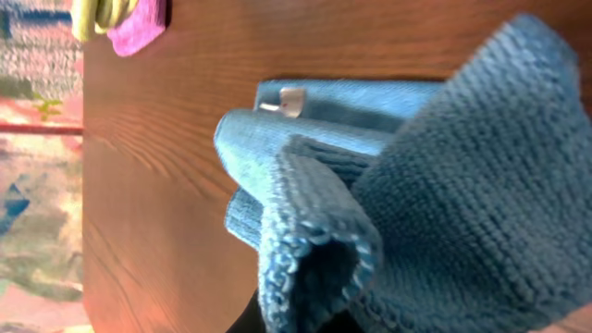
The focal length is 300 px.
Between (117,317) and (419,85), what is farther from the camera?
(117,317)

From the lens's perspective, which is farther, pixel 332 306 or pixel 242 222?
pixel 242 222

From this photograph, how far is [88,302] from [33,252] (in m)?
0.352

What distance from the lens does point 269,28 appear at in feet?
0.722

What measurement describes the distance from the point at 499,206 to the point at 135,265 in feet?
1.618

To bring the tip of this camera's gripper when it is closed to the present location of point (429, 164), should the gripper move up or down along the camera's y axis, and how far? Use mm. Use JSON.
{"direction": "up", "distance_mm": 35}

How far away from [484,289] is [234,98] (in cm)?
21.8

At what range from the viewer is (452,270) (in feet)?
0.299

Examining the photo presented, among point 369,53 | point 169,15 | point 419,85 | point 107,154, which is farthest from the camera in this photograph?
point 107,154

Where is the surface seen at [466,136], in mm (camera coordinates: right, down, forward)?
(56, -9, 96)

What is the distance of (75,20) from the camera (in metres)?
0.357

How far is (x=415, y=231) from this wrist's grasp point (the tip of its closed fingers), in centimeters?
4.2

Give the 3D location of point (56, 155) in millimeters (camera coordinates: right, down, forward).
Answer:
(-693, -27, 871)

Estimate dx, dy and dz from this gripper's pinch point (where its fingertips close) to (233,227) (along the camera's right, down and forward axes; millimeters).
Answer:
(-43, 10, 122)

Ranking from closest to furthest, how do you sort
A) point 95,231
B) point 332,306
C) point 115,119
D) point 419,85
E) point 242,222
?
point 332,306 → point 419,85 → point 242,222 → point 115,119 → point 95,231

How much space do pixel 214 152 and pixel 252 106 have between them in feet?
0.225

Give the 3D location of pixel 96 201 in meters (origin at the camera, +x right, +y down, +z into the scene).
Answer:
(-0.410, 0.075, 0.621)

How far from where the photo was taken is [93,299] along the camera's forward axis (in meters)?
0.671

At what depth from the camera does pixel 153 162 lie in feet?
1.276

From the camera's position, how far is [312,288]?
0.067m

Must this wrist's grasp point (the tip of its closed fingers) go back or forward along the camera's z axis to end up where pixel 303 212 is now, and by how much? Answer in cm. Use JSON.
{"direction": "back", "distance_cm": 3.0}

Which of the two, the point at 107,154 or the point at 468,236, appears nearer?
the point at 468,236

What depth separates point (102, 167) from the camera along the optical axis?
58.2 centimetres

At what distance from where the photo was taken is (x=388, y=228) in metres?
0.098

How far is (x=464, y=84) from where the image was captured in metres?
0.101

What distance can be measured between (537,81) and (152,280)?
0.454 meters

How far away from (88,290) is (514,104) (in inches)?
35.05
